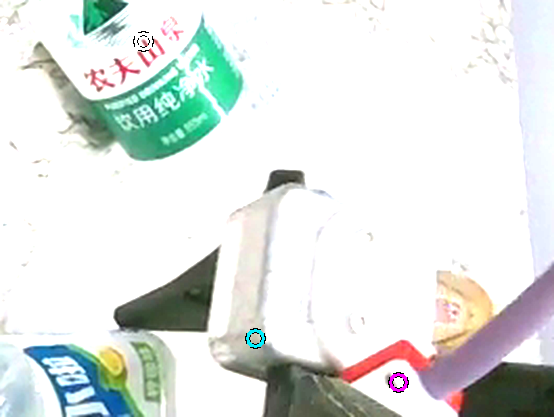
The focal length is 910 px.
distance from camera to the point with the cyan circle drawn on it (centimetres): 20
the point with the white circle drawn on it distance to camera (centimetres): 37
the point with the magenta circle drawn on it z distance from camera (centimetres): 20
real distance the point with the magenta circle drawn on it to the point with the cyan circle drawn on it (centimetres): 3
